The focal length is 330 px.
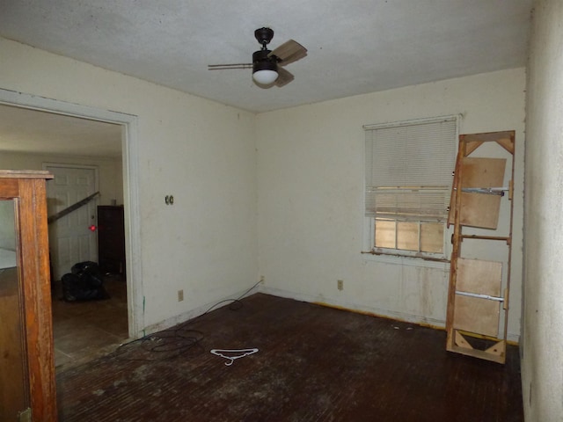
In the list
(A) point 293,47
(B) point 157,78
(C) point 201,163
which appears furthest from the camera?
(C) point 201,163

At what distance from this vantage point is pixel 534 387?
64.1 inches

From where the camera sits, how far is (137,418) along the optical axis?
2123mm

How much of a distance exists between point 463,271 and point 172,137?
315 centimetres

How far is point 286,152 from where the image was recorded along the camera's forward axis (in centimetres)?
444

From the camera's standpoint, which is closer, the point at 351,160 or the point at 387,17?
the point at 387,17

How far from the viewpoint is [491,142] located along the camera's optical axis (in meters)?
3.12

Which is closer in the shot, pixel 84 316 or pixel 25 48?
pixel 25 48

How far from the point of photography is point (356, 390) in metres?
2.41

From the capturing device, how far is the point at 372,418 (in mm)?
2125

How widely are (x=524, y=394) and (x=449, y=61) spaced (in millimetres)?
2606

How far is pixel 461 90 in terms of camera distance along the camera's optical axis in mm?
3262

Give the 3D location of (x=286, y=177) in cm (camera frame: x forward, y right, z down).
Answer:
(446, 7, -46)

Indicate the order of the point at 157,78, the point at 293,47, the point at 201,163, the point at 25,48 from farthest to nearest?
the point at 201,163 > the point at 157,78 > the point at 25,48 > the point at 293,47

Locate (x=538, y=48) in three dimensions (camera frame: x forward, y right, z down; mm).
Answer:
(1735, 1352, -852)

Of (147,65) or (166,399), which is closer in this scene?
(166,399)

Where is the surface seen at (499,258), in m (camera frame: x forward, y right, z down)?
(3.17, 2.09, 0.46)

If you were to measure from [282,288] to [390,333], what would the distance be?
165 centimetres

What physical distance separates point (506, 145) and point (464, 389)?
2.06m

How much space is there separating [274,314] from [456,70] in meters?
3.19

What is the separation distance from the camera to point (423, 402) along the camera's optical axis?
2.28 meters

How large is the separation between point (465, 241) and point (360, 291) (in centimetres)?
129

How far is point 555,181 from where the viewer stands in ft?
3.76
